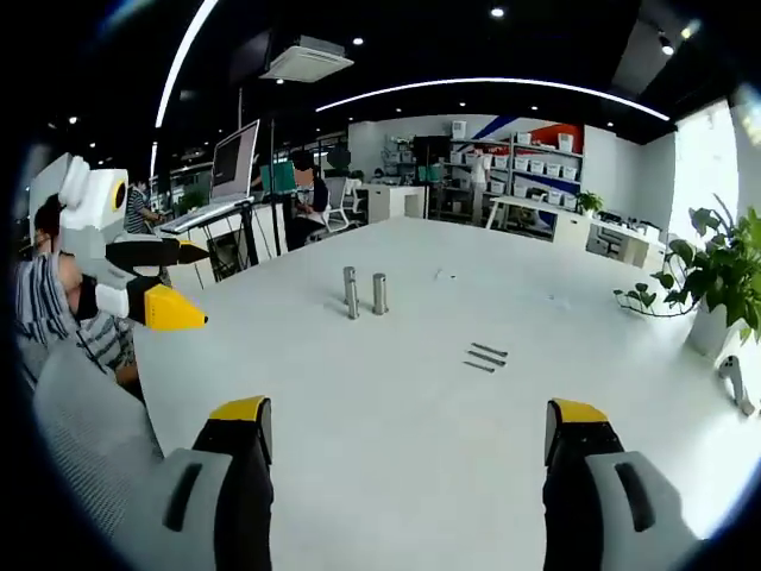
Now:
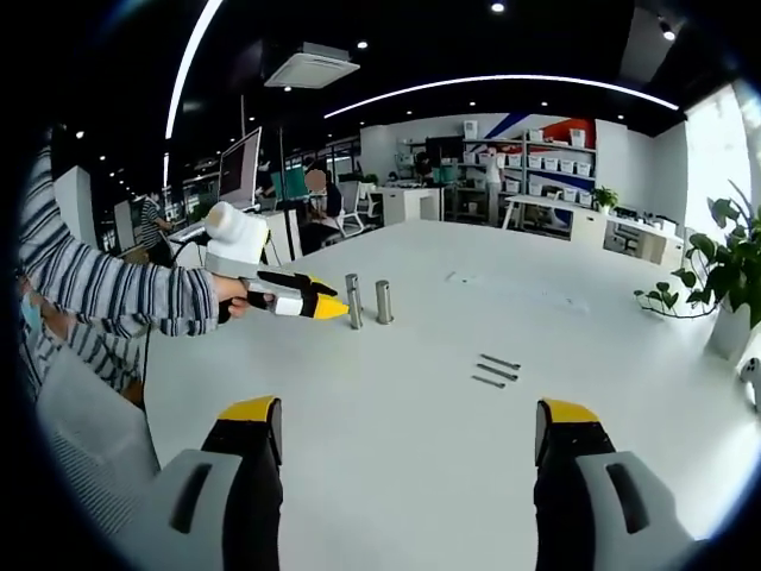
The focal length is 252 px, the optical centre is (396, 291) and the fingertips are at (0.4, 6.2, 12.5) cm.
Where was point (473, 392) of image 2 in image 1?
[464, 379]
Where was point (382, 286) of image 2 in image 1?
[379, 278]
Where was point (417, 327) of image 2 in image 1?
[411, 318]
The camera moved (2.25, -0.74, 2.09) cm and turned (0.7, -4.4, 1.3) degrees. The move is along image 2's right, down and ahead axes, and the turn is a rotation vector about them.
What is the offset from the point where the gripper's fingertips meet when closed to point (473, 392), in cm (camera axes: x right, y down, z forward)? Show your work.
In image 1: (464, 379)
Lens distortion: too large to triangulate
Depth by eye ~ 24.7 cm
Right of the camera ~ 8.3 cm
Down from the camera ~ 10.8 cm
Offset = (right, down, depth) - fingertips = (8.3, 10.8, 24.7) - (0.4, 6.2, 12.5) = (7.9, 4.6, 12.2) cm
Between the fingers? no
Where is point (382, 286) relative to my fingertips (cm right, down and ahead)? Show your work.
In image 1: (379, 278)
Lens distortion: small
With the camera's turn undone = (379, 278) rotated by (-0.7, 4.4, -1.3) degrees = (398, 281)
Disparity in x = 398 - 382 = 16 px
Pixels from centre = 398 - 396 = 2 px
Depth = (focal length * move right - pixels from centre * move ahead) / disparity = (252 * 2.25 - 2 * 2.09) / 16 = (567 - 4.18) / 16 = 562.82 / 16 = 35.2 cm
Right of the camera = (x - centre x) * depth / focal length = (382 - 396) * 35.2 / 252 = -2.0 cm
Down from the camera = (y - centre y) * depth / focal length = (286 - 291) * 35.2 / 252 = -0.7 cm
Offset = (right, down, depth) - fingertips = (-2.0, -0.7, 35.2) - (0.4, 6.2, 12.5) = (-2.4, -6.9, 22.7) cm
Between the fingers? no
